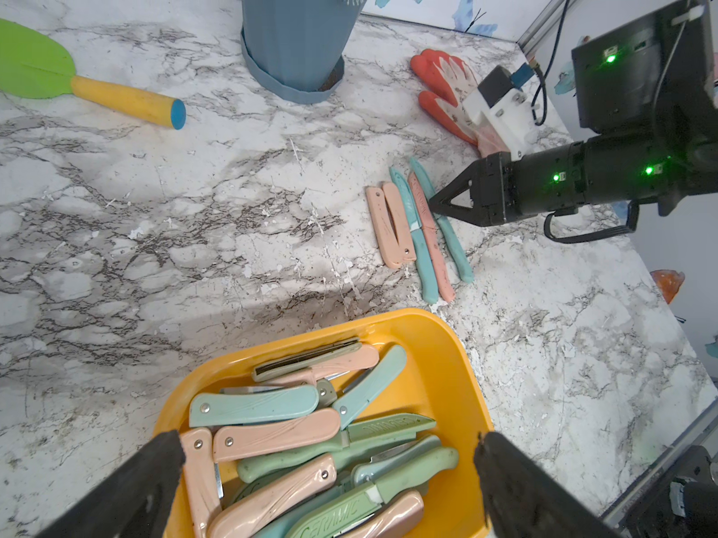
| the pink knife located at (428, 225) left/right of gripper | right |
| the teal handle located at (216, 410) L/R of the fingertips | left |
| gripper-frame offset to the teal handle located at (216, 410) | left by 7.8 centimeters; down by 9.4 centimeters; forward by 9.3 centimeters |
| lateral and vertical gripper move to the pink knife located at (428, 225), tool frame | right by 13.3 centimeters; down by 3.3 centimeters |
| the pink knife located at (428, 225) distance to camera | 38.1 centimeters |
